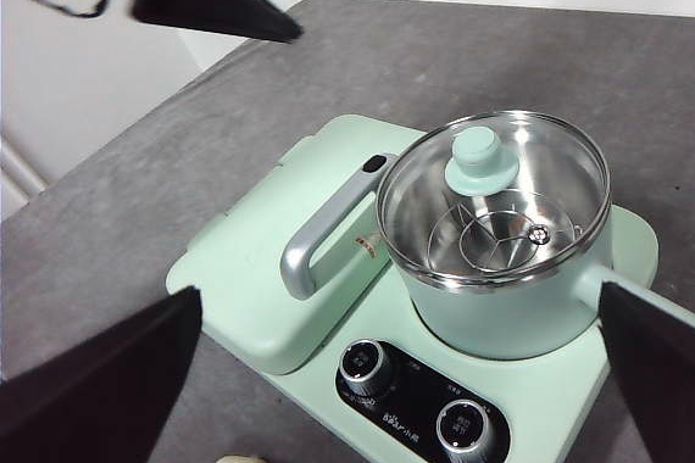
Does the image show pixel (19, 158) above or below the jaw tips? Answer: above
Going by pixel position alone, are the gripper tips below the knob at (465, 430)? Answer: no
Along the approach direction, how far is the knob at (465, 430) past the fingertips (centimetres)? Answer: 14.5
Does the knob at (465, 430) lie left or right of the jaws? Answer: right
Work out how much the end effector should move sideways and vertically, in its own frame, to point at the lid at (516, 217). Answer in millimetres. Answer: 79 right and 95 down
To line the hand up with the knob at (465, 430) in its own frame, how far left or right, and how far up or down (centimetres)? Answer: 3.8 right and 19.1 down
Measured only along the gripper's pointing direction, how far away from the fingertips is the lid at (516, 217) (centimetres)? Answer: 23.5
